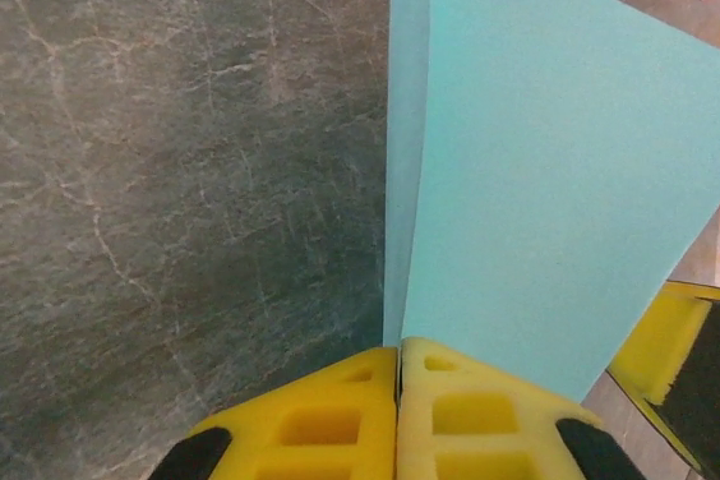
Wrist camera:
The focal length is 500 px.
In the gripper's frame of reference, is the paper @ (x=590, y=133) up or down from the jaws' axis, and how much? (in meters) Go 0.023 m up.
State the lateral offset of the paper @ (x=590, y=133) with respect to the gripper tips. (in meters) 0.051 m to the right, roughly.
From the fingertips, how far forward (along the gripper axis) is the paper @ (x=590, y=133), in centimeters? I'd say 6.4 cm.
